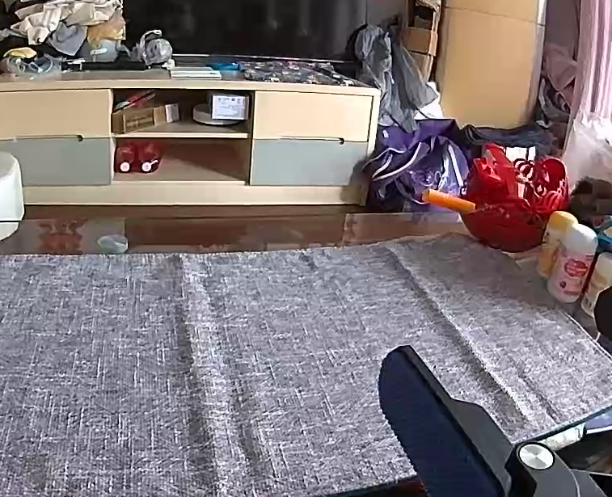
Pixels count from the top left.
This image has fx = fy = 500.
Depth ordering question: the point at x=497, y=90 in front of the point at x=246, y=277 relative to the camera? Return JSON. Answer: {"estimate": false}
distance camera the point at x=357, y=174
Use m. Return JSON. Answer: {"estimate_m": 1.940}
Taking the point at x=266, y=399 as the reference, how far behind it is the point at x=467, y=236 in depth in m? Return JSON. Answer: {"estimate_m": 0.353}
